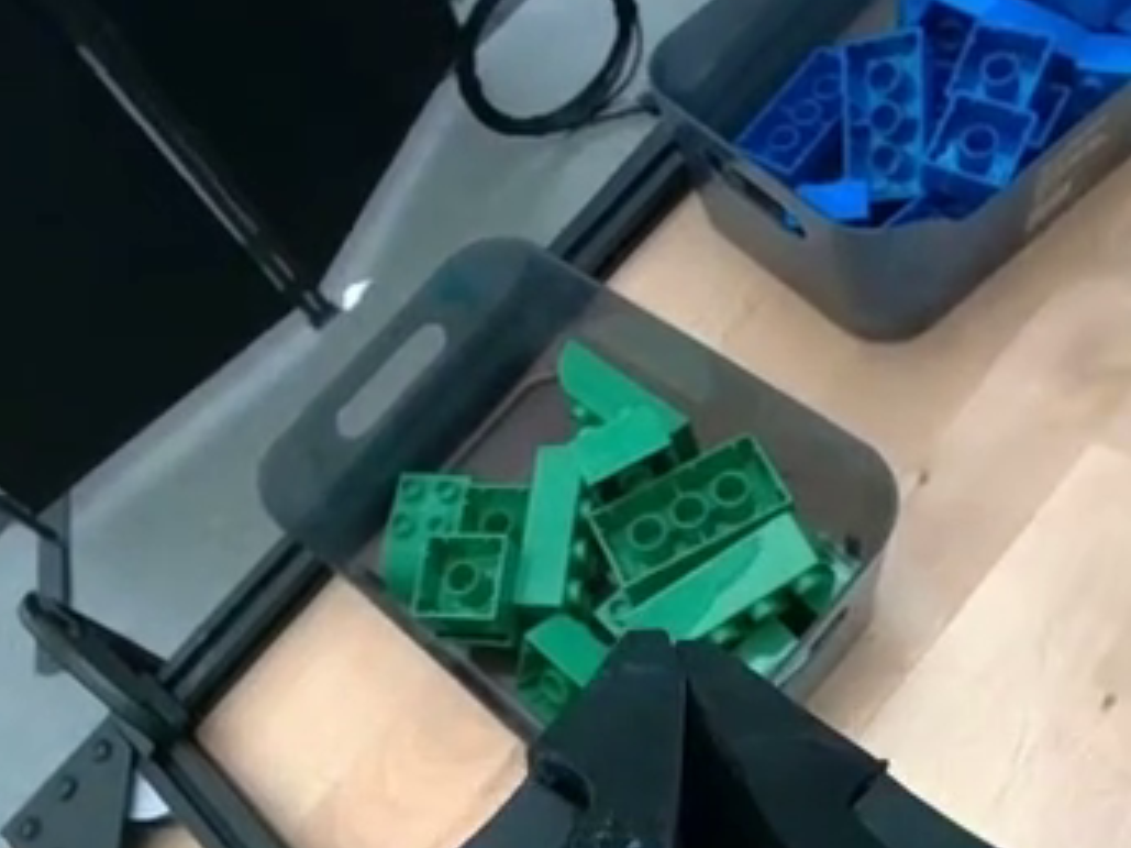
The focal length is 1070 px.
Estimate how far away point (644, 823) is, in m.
0.068
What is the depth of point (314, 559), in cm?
44.0
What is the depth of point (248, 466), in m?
1.567
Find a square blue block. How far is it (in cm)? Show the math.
Position in the image: (984, 133)
Opposite edges: (962, 198), (993, 104)
Apparent size = √((993 - 962)² + (198 - 104)²) = 99 px
True size ≈ 3.9 cm
Distance = focal length × true size / apparent size = 1070 × 3.9 / 99 = 42.2 cm
